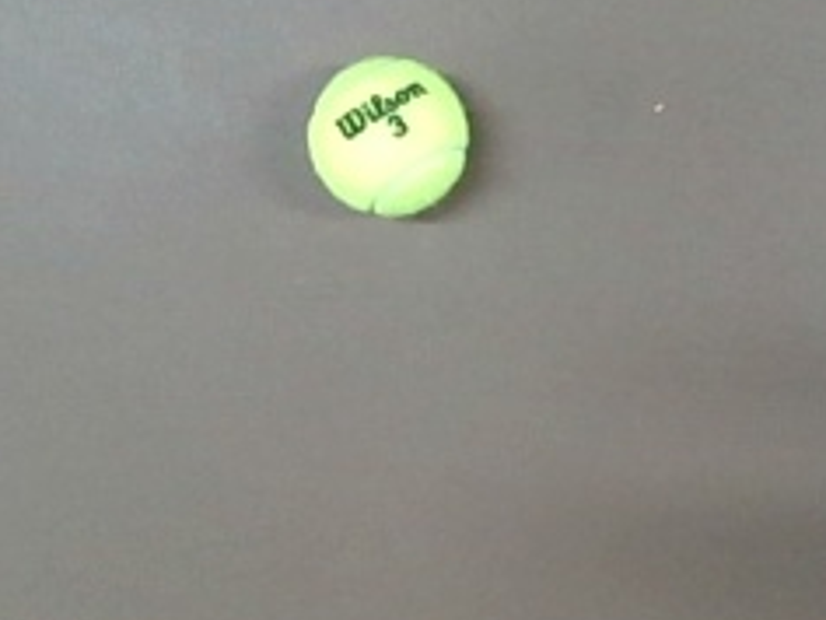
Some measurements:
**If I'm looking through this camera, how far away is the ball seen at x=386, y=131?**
56.5 cm

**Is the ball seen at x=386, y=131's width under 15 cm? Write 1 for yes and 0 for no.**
1

